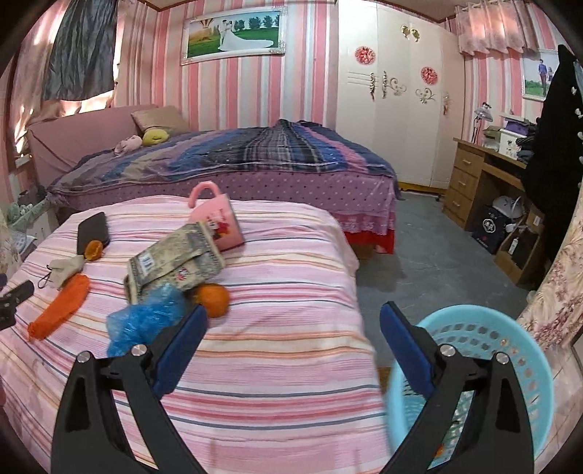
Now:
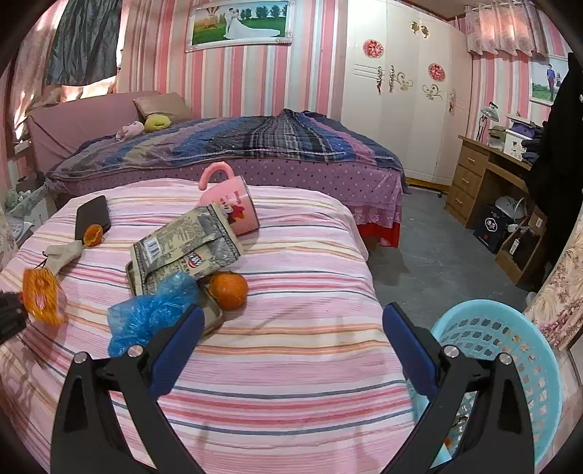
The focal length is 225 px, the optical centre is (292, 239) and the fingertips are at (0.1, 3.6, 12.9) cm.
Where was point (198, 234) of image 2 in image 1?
[186, 250]
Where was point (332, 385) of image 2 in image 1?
[301, 387]
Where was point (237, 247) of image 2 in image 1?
[219, 261]
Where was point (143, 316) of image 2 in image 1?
[136, 322]
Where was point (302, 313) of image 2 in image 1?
[279, 320]
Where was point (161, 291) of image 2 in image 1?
[150, 301]
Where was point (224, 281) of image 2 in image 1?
[208, 292]
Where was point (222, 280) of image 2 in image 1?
[206, 291]
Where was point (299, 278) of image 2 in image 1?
[278, 288]
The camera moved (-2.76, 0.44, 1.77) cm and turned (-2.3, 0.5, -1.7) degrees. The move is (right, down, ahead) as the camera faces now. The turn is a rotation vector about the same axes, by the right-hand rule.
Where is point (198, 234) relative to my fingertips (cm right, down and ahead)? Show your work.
Match in image 1: (186, 250)
Lens distortion: too large to triangulate
Estimated depth ≈ 22.9 cm
Right of the camera ≈ -10.2 cm
Down from the camera ≈ -0.5 cm
From the fingertips = (right, down, depth) - fingertips = (-10.2, -0.5, 22.9) - (0.1, 3.6, 12.9) = (-10.3, -4.1, 10.0) cm
Between the fingers? no
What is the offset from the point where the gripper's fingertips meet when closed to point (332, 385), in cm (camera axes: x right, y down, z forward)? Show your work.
Match in image 1: (301, 387)
Lens distortion: too large to triangulate
Estimated depth ≈ 14.3 cm
Right of the camera ≈ 3.0 cm
Down from the camera ≈ 11.1 cm
From the fingertips = (right, down, depth) - fingertips = (3.0, 11.1, 14.3) - (0.1, 3.6, 12.9) = (2.9, 7.5, 1.4) cm
Between the fingers? no
